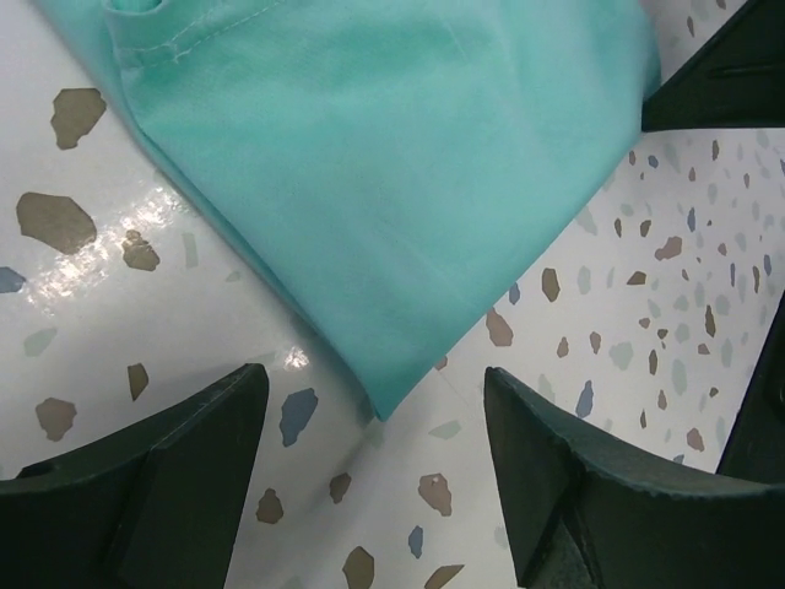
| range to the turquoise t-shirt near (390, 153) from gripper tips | 7cm |
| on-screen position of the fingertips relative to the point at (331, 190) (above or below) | below |
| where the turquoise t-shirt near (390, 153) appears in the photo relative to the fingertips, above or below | above |
